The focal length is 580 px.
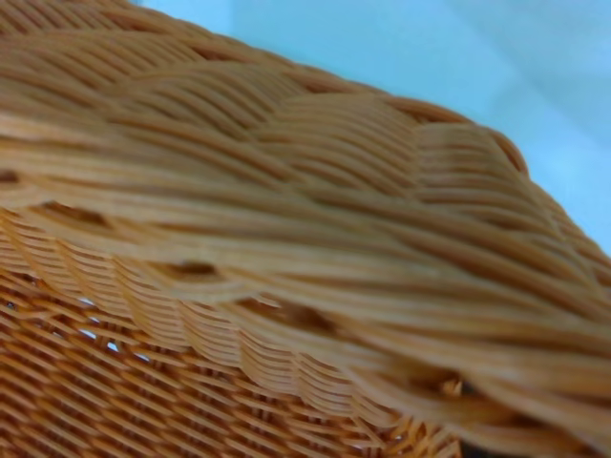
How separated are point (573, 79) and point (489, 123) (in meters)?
0.045

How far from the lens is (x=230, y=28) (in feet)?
1.352

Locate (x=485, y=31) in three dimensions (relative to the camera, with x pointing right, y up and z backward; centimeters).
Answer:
(8.6, 9.4, -27.3)

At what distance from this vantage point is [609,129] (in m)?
0.248

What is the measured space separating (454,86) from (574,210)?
84mm

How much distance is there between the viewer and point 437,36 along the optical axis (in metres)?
0.292

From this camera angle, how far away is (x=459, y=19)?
0.920 ft

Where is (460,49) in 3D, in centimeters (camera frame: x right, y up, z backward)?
(7.8, 9.1, -28.6)

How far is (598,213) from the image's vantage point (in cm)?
26.5

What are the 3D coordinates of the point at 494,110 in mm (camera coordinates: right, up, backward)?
(94, 60, -284)

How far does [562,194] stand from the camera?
0.274 meters

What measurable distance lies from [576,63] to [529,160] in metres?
0.049

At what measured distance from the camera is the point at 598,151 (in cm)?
25.5

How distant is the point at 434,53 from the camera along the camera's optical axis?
0.297 meters

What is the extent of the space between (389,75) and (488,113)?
0.062m

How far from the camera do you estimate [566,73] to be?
0.830 feet

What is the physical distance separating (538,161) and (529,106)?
0.026 metres

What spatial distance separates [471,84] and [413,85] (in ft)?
0.113
